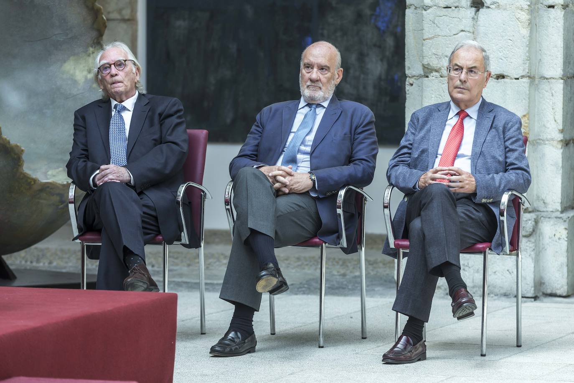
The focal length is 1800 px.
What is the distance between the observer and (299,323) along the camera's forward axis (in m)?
8.82

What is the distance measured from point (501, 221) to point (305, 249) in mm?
7472

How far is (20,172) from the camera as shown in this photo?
29.8 feet

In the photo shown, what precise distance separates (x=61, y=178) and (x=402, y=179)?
2.61m

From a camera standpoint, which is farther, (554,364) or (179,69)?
(179,69)

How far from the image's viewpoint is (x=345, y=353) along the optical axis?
7.44 metres

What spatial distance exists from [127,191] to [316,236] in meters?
0.85

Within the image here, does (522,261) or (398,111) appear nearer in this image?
(522,261)

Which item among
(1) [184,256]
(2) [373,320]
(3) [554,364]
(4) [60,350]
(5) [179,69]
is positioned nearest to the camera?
(4) [60,350]

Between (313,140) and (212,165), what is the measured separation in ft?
26.4

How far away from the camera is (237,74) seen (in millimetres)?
16059

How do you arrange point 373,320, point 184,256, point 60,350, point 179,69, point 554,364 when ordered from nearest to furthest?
point 60,350 → point 554,364 → point 373,320 → point 184,256 → point 179,69

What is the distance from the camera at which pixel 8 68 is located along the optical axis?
9836 mm

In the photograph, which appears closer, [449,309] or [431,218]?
[431,218]

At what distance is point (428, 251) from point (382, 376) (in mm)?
632

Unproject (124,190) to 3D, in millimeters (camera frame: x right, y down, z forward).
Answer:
(-708, -6, 7838)

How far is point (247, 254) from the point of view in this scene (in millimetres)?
7502

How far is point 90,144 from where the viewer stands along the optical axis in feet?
27.8

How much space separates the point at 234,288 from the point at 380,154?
7877 mm

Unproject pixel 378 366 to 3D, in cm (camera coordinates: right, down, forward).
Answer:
(35, 68, 696)

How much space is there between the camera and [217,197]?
1630cm

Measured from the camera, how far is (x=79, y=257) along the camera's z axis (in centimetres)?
1348

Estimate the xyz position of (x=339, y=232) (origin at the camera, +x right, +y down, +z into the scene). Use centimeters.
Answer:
(23, 18, 775)
